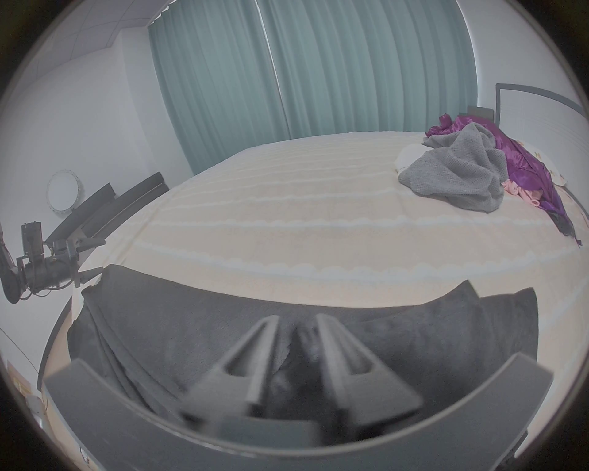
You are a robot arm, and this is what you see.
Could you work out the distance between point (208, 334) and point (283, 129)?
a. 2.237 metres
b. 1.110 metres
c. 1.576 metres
c
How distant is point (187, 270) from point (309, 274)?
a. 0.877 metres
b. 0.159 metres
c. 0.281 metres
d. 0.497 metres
b
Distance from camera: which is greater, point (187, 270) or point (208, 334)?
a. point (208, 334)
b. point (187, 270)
b
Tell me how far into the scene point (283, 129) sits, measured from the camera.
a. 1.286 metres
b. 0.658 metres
a
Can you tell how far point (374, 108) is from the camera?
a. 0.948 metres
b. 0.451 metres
a
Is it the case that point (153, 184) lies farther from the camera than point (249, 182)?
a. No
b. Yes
b
